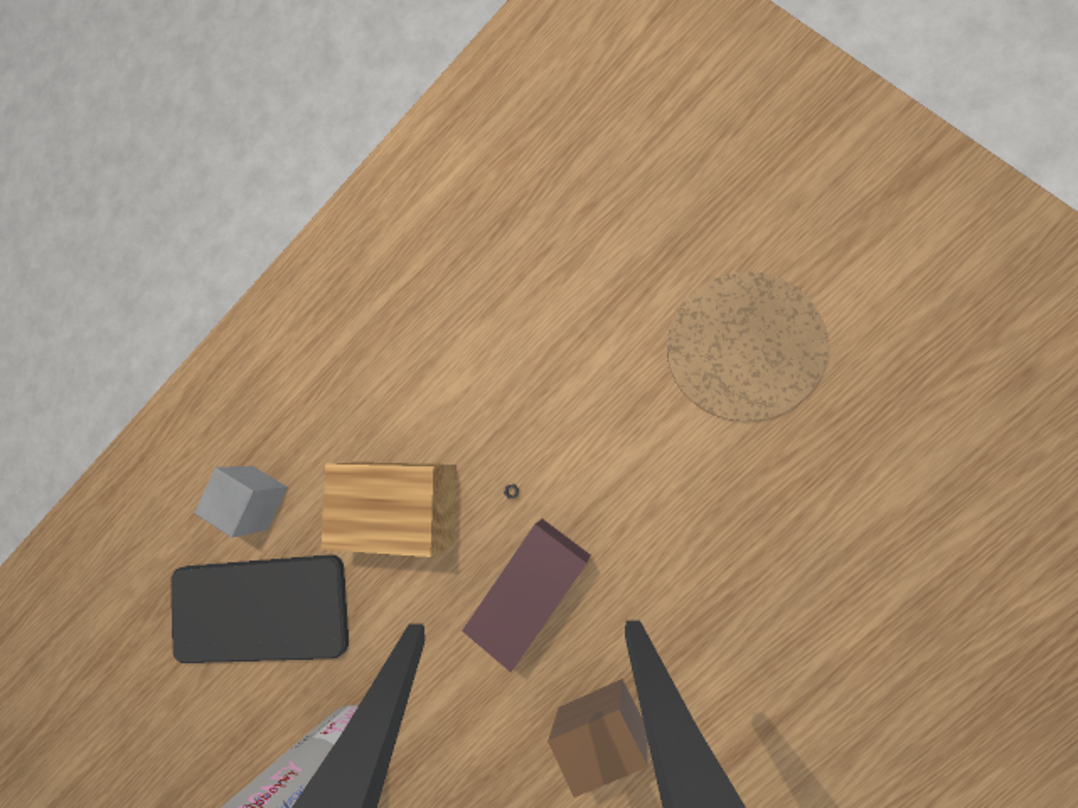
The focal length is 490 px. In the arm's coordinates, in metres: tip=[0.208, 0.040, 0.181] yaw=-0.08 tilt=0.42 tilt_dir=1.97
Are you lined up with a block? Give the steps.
Block: at (526, 593)
Where the gripper would land: (588, 532)
Gap right in the picture: about -0.039 m
Gap up in the picture: about -0.036 m
Picture right, in the arm's axes = (cos(yaw), sin(yaw)) = (cos(-0.08), sin(-0.08)) = (0.997, -0.080)
Picture up, in the arm's axes = (-sin(yaw), cos(yaw)) = (0.080, 0.997)
Move = gap right * picture right + gap up * picture up = -0.039 * (0.997, -0.080) + (-0.036) * (0.080, 0.997) = (-0.042, -0.033) m
Target = tip + move = (0.208, 0.040) + (-0.042, -0.033) = (0.166, 0.007) m
Distance to move = sqrt((-0.042)^2 + (-0.033)^2) = 0.053 m
Lined up (within 0.02 m)? 0.053 >= 0.02, so no
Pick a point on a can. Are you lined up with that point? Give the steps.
Can: at (293, 766)
Where the gripper would land: (588, 532)
Gap right in the picture: about -0.172 m
Gap up in the picture: about -0.129 m
Picture right, in the arm's axes = (cos(yaw), sin(yaw)) = (cos(-0.08), sin(-0.08)) = (0.997, -0.080)
Picture up, in the arm's axes = (-sin(yaw), cos(yaw)) = (0.080, 0.997)
Move = gap right * picture right + gap up * picture up = -0.172 * (0.997, -0.080) + (-0.129) * (0.080, 0.997) = (-0.182, -0.115) m
Target = tip + move = (0.208, 0.040) + (-0.182, -0.115) = (0.026, -0.075) m
Distance to move = sqrt((-0.182)^2 + (-0.115)^2) = 0.215 m
Lined up (within 0.02 m)? 0.215 >= 0.02, so no
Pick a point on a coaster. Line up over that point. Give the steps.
Coaster: at (747, 345)
Where the gripper would land: (588, 532)
Gap right in the picture: about 0.109 m
Gap up in the picture: about 0.125 m
Picture right, in the arm's axes = (cos(yaw), sin(yaw)) = (cos(-0.08), sin(-0.08)) = (0.997, -0.080)
Picture up, in the arm's axes = (-sin(yaw), cos(yaw)) = (0.080, 0.997)
Move = gap right * picture right + gap up * picture up = 0.109 * (0.997, -0.080) + 0.125 * (0.080, 0.997) = (0.119, 0.116) m
Target = tip + move = (0.208, 0.040) + (0.119, 0.116) = (0.327, 0.156) m
Distance to move = sqrt(0.119^2 + 0.116^2) = 0.166 m
Lined up already (within 0.02 m)? 0.166 >= 0.02, so no
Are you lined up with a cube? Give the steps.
Cube: at (240, 500)
Where the gripper would land: (588, 532)
Gap right in the picture: about -0.251 m
Gap up in the picture: about 0.024 m
Picture right, in the arm's axes = (cos(yaw), sin(yaw)) = (cos(-0.08), sin(-0.08)) = (0.997, -0.080)
Picture up, in the arm's axes = (-sin(yaw), cos(yaw)) = (0.080, 0.997)
Move = gap right * picture right + gap up * picture up = -0.251 * (0.997, -0.080) + 0.024 * (0.080, 0.997) = (-0.248, 0.044) m
Target = tip + move = (0.208, 0.040) + (-0.248, 0.044) = (-0.040, 0.084) m
Distance to move = sqrt((-0.248)^2 + 0.044^2) = 0.252 m
Lined up (within 0.02 m)? 0.252 >= 0.02, so no
